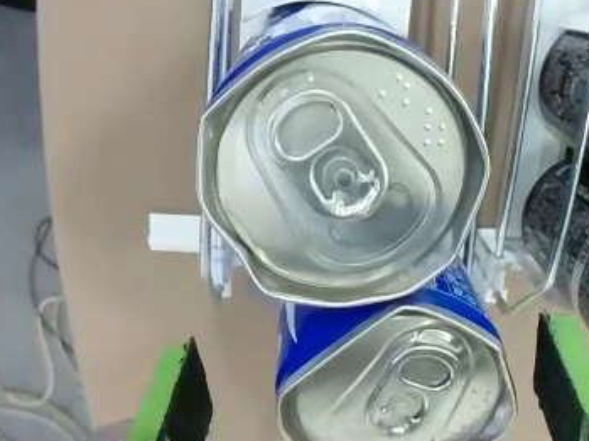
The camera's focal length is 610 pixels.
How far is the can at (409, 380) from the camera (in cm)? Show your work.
Physical size ≈ 4.9 cm
Opposite edges: (278, 413), (504, 358)
Size in the image = √((504 - 278)² + (413 - 358)²) = 233 px
Distance = focal length × physical size / size in the image = 610 × 4.9 / 233 = 12.8 cm
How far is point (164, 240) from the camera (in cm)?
25.6
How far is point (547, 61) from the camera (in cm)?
23.7
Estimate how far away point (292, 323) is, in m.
0.131
